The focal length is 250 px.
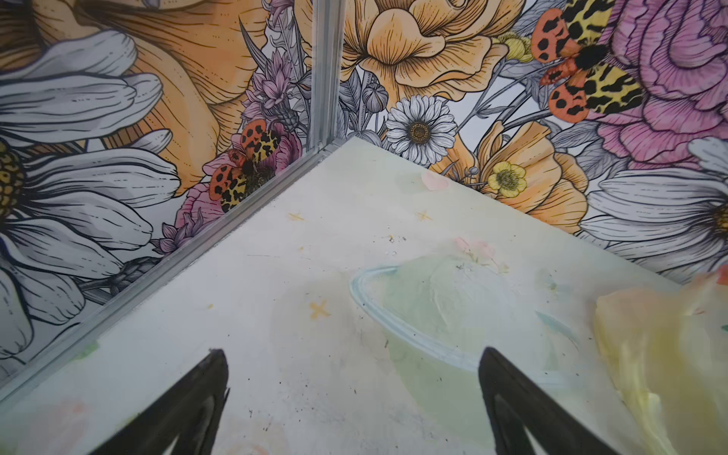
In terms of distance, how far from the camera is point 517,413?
7.1 centimetres

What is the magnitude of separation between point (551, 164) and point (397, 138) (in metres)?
0.251

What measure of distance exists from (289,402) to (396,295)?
149mm

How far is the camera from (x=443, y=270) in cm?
34.1

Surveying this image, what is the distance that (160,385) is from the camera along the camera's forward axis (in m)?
0.219

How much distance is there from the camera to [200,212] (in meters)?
0.366

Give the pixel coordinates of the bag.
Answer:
(662, 355)

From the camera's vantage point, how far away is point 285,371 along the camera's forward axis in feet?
0.783

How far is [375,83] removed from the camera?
45.8 centimetres

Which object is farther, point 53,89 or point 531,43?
point 531,43

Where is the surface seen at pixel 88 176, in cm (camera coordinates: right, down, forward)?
(-24.5, -3.7, 23.5)

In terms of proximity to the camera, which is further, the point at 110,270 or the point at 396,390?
the point at 110,270

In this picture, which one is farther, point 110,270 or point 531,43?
point 531,43

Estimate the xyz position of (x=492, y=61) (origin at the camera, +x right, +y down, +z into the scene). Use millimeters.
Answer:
(194, -208, 360)

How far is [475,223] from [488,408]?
361mm

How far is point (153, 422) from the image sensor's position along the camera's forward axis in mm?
60

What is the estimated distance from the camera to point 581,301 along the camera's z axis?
13.35 inches

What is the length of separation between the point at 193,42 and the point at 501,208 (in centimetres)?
48.7
